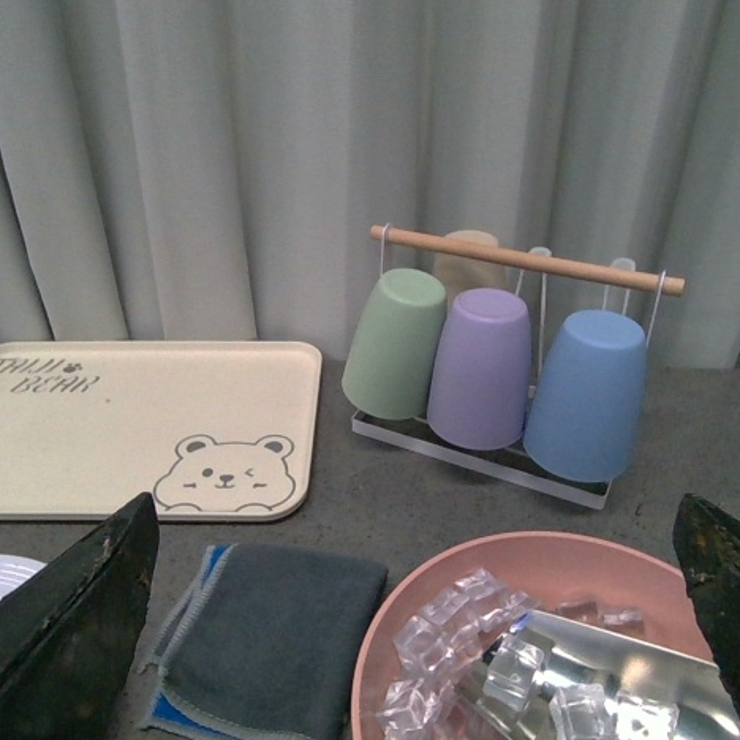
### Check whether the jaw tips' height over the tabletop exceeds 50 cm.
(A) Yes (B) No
(B)

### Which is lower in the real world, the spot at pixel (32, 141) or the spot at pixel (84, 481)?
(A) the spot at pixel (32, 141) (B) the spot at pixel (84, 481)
(B)

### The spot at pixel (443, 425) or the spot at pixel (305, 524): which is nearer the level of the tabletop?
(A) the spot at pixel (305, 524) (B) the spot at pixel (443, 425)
(A)

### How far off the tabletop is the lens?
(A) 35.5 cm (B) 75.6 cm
(A)

